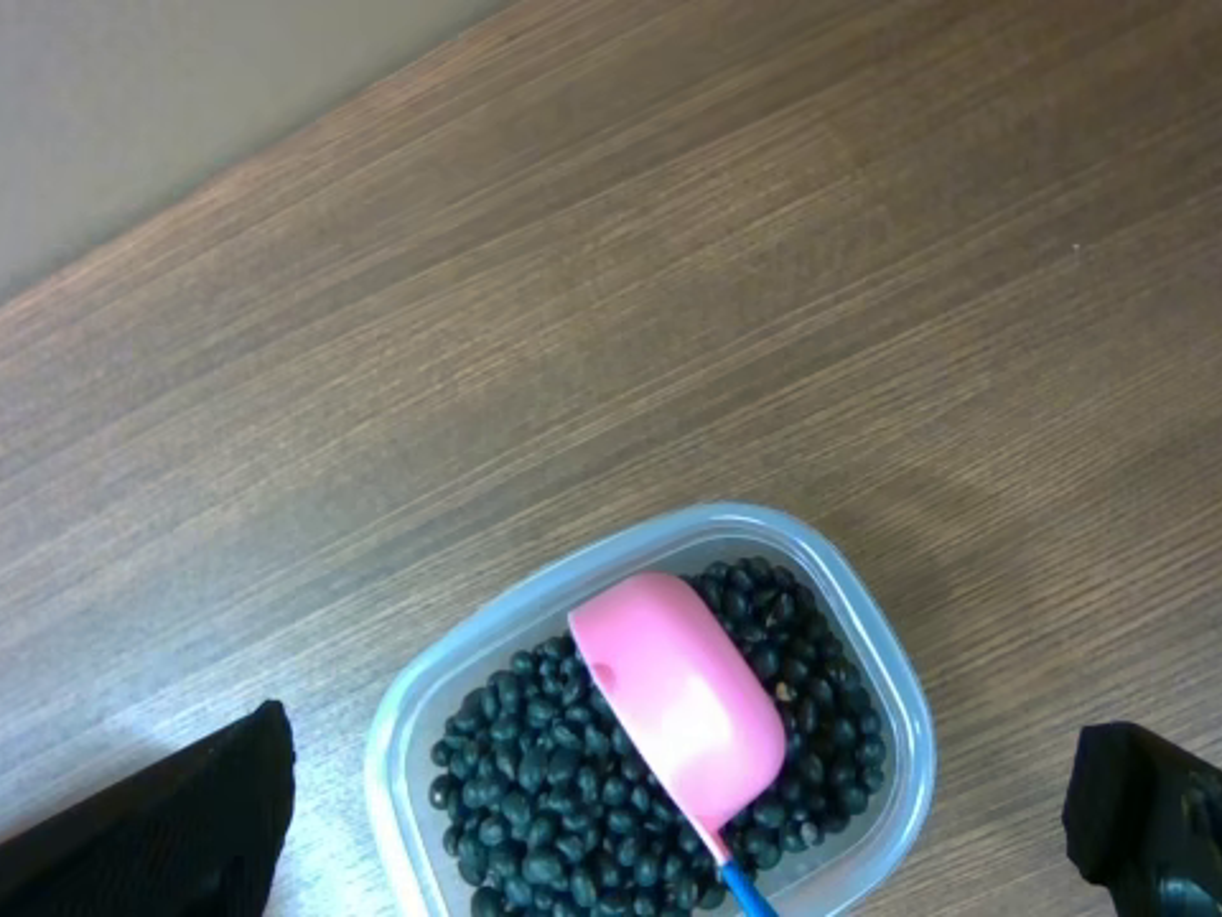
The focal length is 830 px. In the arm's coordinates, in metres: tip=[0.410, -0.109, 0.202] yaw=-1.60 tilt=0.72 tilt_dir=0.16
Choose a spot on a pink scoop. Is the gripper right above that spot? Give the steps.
Pink scoop: pixel (670, 673)
Where the gripper would land: (782, 720)
Error right in the image ≈ -0.027 m
Error up in the image ≈ 0.012 m
Image right, in the arm's axes = (cos(yaw), sin(yaw)) = (cos(-1.60), sin(-1.60)) = (-0.029, -1.000)
Image up, in the arm's axes = (-sin(yaw), cos(yaw)) = (1.000, -0.029)
Move = error right × image right + error up × image up = -0.027 × (-0.029, -1.000) + 0.012 × (1.000, -0.029) = (0.013, 0.027) m
Target = tip + move = (0.410, -0.109) + (0.013, 0.027) = (0.423, -0.082) m
Distance to move = √(0.013² + 0.027²) = 0.030 m
Lined up (within 0.02 m)? 0.030 ≥ 0.02, so no
